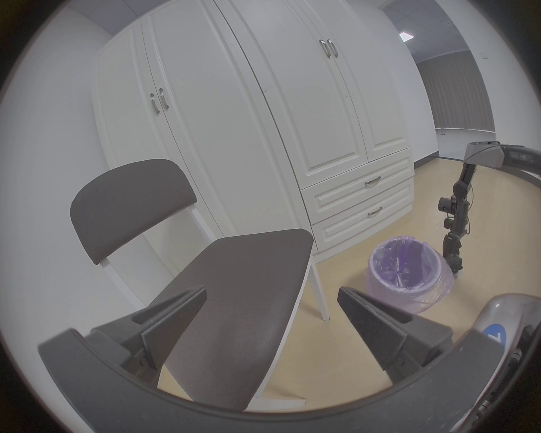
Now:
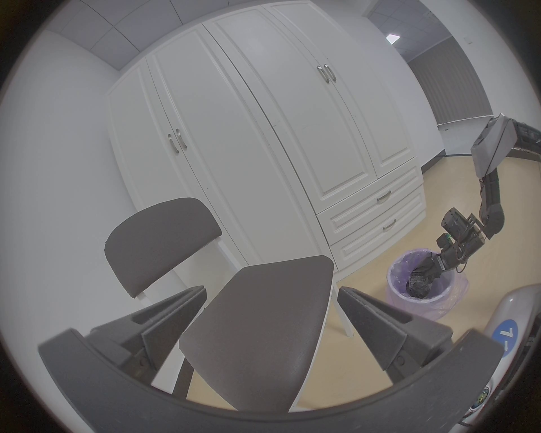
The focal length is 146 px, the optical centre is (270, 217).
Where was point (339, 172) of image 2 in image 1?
[329, 149]
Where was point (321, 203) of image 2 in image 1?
[306, 178]
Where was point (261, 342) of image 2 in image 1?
[223, 319]
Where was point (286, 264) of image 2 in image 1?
[262, 235]
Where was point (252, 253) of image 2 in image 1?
[229, 226]
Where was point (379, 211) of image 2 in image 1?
[366, 195]
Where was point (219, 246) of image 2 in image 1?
[193, 215]
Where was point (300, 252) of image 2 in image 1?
[280, 228]
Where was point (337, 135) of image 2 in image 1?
[331, 110]
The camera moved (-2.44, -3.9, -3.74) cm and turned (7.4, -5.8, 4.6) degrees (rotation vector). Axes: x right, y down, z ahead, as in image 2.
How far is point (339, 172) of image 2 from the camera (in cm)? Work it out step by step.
Same point in image 1: (329, 149)
Lens distortion: too large to triangulate
Depth ≈ 63.3 cm
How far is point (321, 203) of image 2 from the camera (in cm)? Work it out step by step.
Same point in image 1: (306, 178)
Lens distortion: small
Without the rotation = (306, 178) rotated by (-7.4, 5.8, -4.6) degrees = (318, 193)
Shift in y = 193 − 203 = -10 px
Pixels from centre = 193 − 217 = -24 px
Depth = (focal length × move down − pixels from centre × move ahead) ÷ shift = (146 × (-3.9) − (-24) × (-3.74)) ÷ (-10) = (-569.4 − 89.76) ÷ (-10) = -659.16 ÷ (-10) = 65.9 cm
